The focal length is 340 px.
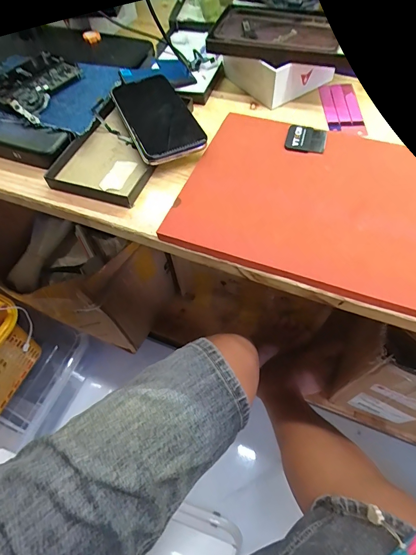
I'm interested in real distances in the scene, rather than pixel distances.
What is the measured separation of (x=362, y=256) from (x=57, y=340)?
0.769 metres

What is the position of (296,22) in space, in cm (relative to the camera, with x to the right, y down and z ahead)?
(10.2, -29.4, 39.4)

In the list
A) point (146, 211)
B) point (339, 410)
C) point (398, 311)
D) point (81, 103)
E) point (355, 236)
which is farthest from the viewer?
point (339, 410)

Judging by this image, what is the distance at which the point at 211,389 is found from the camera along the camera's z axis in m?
0.344

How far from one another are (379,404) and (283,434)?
22.4 cm

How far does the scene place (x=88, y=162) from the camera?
36.7cm

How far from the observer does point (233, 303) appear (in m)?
0.861

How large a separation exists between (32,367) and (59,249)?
0.964 ft

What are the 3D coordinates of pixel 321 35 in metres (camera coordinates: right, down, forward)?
(0.126, -0.269, 0.381)

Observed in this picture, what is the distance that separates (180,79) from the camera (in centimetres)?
41.3

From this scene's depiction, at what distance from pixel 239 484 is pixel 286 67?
852mm

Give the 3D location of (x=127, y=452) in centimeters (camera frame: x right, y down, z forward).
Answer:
(-7.6, 16.5, 32.3)

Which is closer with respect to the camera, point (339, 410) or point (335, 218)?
point (335, 218)

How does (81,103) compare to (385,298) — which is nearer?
(385,298)

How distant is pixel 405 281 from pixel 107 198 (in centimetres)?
28.2

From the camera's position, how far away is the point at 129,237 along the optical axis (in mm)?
336

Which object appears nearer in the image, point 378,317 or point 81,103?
point 378,317

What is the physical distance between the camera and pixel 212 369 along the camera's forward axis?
0.351 metres

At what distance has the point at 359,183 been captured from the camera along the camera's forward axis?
1.084ft

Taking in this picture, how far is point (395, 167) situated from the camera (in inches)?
13.53

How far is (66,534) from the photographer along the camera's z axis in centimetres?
30.4

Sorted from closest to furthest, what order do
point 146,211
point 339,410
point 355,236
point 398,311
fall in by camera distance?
point 398,311 → point 355,236 → point 146,211 → point 339,410

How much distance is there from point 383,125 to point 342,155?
3.05 inches
